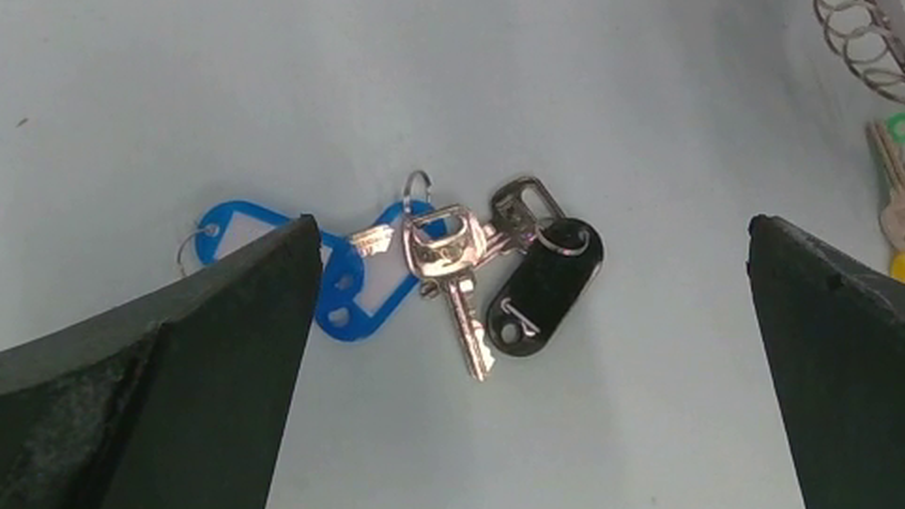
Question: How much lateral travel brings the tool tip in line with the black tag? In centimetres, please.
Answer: 0.7cm right.

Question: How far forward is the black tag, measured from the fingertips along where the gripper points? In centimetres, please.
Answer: Roughly 3.6cm.

